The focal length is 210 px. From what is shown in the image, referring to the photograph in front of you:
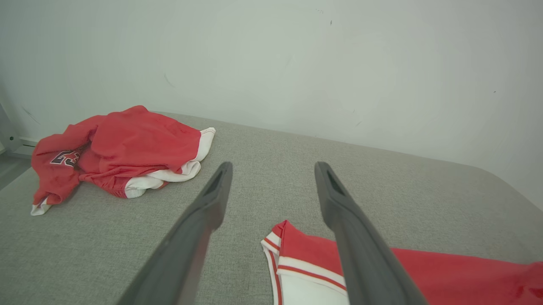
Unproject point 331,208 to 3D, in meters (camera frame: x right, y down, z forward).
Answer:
(0.024, 0.024, 0.079)

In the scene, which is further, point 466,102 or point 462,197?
point 466,102

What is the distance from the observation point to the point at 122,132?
0.871 ft

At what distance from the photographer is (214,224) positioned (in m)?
0.08

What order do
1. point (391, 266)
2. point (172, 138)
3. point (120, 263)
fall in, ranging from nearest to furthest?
point (391, 266), point (120, 263), point (172, 138)

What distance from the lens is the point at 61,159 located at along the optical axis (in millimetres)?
243

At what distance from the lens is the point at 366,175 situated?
0.37 m

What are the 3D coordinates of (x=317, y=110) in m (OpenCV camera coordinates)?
(0.139, -0.104, 0.602)

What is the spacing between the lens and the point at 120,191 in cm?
23.5

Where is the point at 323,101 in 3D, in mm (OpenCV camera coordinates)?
(152, -127, 588)

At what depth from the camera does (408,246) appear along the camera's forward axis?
260 mm

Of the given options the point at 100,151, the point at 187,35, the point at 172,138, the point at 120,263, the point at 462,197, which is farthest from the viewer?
the point at 187,35

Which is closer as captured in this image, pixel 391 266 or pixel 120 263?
pixel 391 266

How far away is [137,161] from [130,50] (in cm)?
42.1

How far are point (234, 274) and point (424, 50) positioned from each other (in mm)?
657

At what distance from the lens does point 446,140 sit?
66.2 cm

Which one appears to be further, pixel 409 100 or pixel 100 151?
pixel 409 100

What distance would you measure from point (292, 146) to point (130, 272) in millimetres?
307

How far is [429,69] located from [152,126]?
2.231 ft

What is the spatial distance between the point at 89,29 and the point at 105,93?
165 millimetres

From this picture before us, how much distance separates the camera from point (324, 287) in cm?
18.9

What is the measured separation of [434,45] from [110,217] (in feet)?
2.46

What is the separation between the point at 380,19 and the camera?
48.1 centimetres
